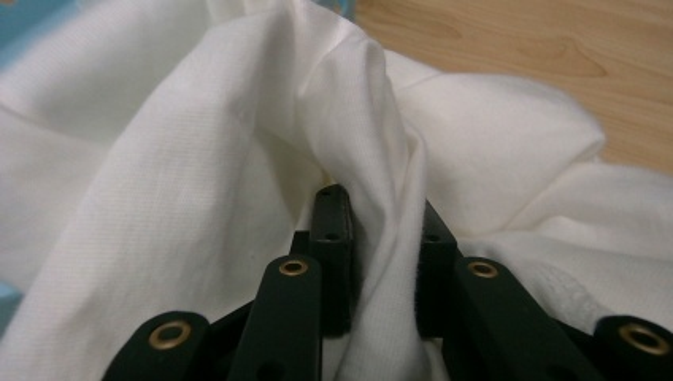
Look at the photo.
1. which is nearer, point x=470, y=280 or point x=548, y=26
Point x=470, y=280.
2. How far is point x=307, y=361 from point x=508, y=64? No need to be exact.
167 mm.
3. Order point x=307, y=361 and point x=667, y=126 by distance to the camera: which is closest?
Point x=307, y=361.
